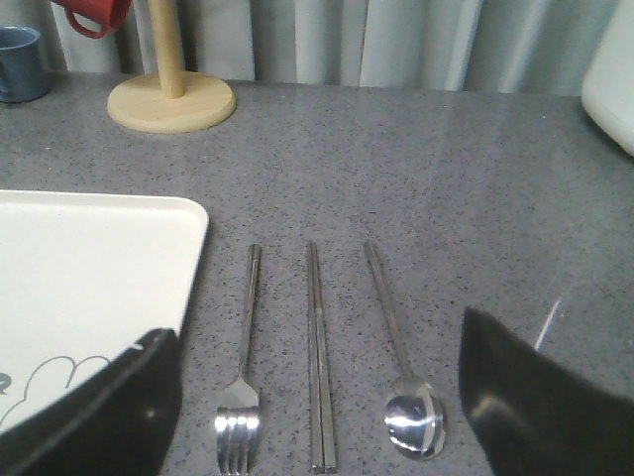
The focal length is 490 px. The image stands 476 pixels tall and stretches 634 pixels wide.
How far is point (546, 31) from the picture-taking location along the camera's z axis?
2.123 ft

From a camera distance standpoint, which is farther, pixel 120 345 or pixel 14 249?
pixel 14 249

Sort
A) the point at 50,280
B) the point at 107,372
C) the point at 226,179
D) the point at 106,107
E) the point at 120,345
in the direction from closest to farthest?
the point at 107,372, the point at 120,345, the point at 50,280, the point at 226,179, the point at 106,107

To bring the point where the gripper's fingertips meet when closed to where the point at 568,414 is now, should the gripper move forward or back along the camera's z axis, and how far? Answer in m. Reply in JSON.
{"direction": "back", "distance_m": 0.042}

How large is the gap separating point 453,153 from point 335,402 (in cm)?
33.8

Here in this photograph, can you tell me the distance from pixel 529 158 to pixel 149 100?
0.441 metres

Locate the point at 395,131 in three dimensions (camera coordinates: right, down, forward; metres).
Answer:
(0.097, -0.113, 0.578)

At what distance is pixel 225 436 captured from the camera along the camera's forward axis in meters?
0.277

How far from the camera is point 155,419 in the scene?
9.8 cm

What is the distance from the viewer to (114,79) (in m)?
0.647

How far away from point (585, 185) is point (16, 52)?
633mm

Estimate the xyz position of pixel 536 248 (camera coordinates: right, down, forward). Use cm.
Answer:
(19.3, 1.9, 42.6)

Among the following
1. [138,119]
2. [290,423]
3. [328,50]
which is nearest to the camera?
[290,423]

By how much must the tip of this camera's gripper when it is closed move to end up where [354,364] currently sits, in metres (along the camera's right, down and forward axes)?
(0.024, 0.060, 0.210)

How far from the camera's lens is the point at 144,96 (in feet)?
1.925

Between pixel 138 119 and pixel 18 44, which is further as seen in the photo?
pixel 18 44

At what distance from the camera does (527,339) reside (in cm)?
34.9

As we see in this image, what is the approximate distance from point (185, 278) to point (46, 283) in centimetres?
10.0

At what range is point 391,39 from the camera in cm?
64.4

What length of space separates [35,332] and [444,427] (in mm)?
272

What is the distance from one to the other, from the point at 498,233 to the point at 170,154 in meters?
0.335

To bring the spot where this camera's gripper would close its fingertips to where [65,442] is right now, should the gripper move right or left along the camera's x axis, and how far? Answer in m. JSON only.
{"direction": "left", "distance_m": 0.038}

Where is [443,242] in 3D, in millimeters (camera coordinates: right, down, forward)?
(113, 14, 427)

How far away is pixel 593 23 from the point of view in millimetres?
634

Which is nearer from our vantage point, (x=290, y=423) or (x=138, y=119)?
(x=290, y=423)

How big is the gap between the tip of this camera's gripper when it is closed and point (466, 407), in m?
0.034

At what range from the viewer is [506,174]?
518 mm
